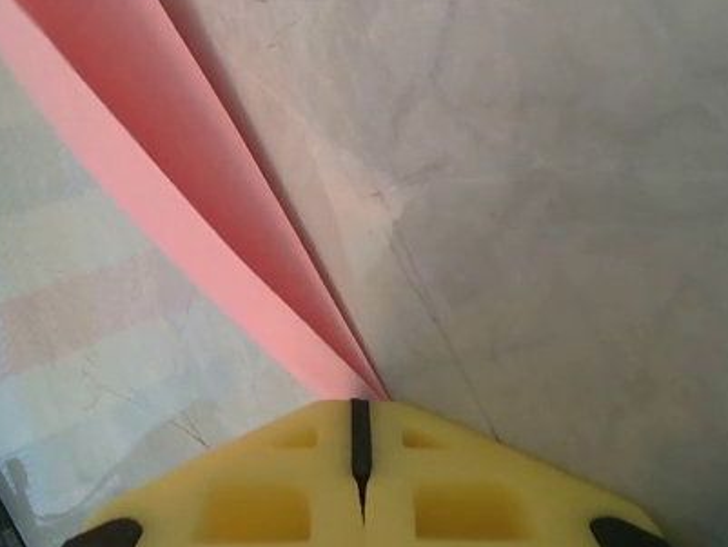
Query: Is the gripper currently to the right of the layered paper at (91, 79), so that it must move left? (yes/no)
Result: Yes.
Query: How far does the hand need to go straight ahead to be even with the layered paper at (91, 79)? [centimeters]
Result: 4.9 cm.
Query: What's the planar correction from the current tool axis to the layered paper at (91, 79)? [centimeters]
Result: Left by 4.7 cm, up by 3.3 cm.
